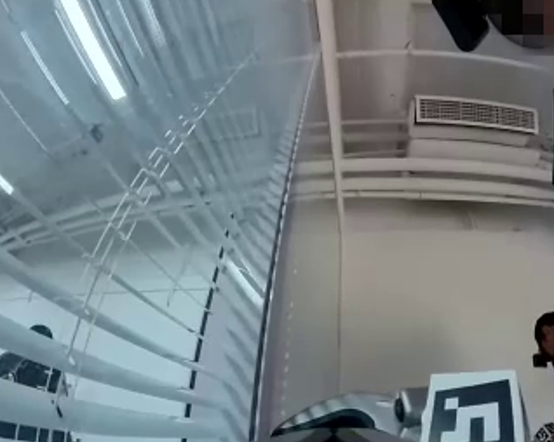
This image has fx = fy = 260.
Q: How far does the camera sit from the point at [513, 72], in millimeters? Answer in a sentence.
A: Looking through the camera, the point at [513, 72] is about 1258 millimeters away.
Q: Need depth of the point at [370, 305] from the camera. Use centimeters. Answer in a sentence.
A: Seen from the camera, the point at [370, 305] lies at a depth of 150.1 centimeters.
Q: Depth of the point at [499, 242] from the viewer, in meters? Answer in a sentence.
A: Relative to the camera, the point at [499, 242] sits at a depth of 1.562 meters.
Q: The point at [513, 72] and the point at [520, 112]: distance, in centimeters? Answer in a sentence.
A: The segment joining the point at [513, 72] and the point at [520, 112] has a length of 33.4 centimeters.
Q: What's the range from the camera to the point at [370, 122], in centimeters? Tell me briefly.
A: The point at [370, 122] sits 173.0 centimeters from the camera.
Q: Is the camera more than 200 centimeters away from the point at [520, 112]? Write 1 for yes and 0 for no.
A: 0
